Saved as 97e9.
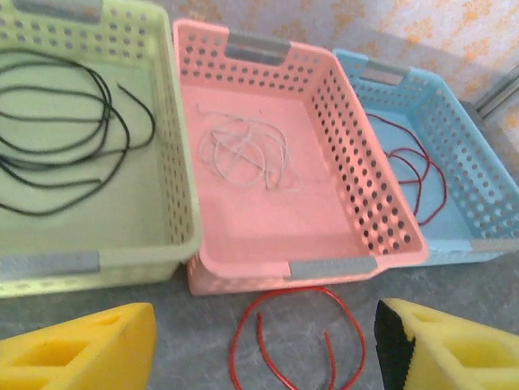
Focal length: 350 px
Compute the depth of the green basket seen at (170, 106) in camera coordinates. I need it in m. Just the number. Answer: 0.325
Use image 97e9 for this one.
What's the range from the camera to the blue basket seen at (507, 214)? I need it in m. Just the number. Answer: 0.445
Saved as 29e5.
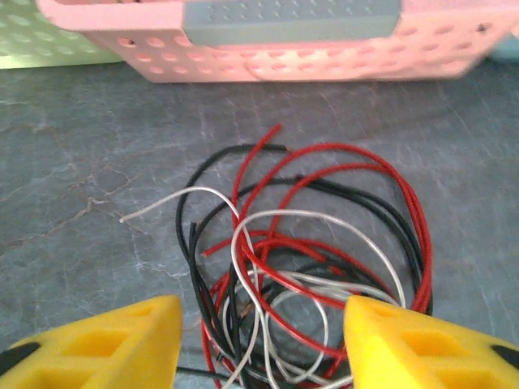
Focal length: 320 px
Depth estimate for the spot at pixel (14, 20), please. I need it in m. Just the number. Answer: 0.160
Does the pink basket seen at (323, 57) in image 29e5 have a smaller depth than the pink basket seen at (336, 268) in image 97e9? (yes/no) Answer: Yes
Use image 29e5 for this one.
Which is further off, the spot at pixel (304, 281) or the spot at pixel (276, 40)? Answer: spot at pixel (304, 281)
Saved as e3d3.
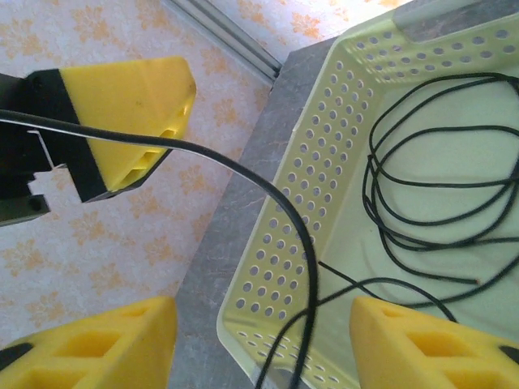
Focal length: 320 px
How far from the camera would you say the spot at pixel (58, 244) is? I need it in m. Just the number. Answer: 0.489
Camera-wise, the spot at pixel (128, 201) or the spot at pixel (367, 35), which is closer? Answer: spot at pixel (367, 35)
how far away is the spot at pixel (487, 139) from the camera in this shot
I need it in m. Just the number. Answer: 0.233
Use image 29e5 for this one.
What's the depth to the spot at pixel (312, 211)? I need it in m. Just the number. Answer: 0.172
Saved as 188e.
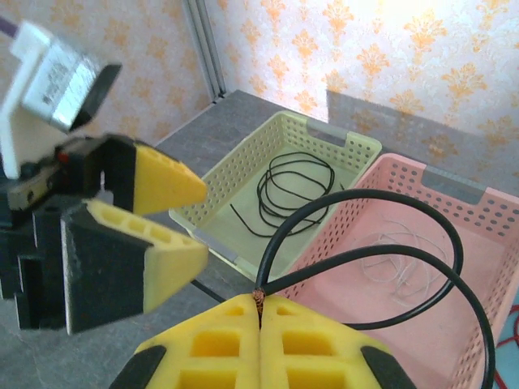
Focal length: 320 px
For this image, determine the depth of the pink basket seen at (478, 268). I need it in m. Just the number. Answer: 0.430
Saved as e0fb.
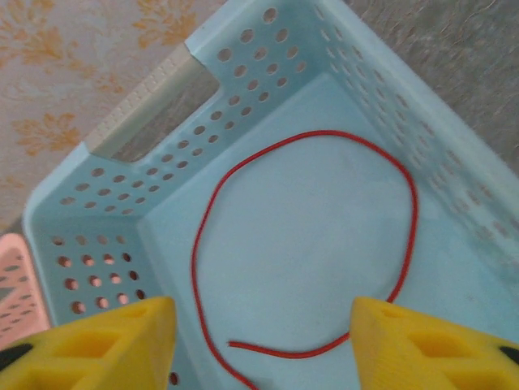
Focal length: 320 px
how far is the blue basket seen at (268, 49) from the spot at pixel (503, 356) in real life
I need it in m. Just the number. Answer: 0.162
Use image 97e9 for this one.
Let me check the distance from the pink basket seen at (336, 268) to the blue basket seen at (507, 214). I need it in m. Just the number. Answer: 0.312
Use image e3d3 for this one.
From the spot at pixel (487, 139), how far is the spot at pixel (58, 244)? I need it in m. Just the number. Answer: 0.563
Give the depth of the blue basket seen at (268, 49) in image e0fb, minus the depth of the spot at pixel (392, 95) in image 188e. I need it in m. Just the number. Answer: -0.374
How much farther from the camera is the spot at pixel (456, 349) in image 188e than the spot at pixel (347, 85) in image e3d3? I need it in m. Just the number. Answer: 0.063
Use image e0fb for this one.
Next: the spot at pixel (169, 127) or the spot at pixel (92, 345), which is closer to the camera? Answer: spot at pixel (92, 345)
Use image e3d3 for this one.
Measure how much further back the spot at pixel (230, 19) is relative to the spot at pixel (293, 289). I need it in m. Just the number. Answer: 0.247
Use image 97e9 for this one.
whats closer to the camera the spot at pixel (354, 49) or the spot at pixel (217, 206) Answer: spot at pixel (217, 206)
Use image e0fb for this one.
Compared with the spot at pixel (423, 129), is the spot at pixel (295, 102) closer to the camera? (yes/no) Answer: No
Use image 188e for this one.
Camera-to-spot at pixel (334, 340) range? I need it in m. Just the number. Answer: 0.067
